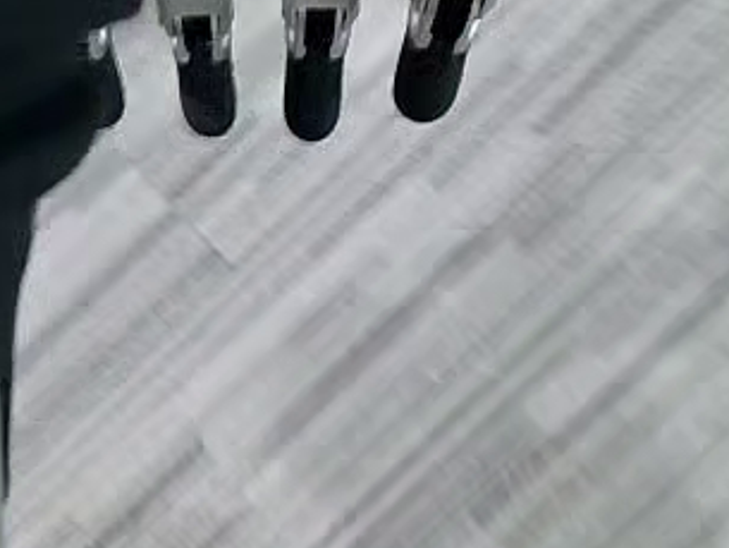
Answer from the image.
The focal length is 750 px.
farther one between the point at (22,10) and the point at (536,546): the point at (536,546)
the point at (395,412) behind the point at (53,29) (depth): 558 millimetres
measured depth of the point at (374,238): 680 millimetres
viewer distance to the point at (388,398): 625 millimetres
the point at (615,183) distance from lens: 663 millimetres
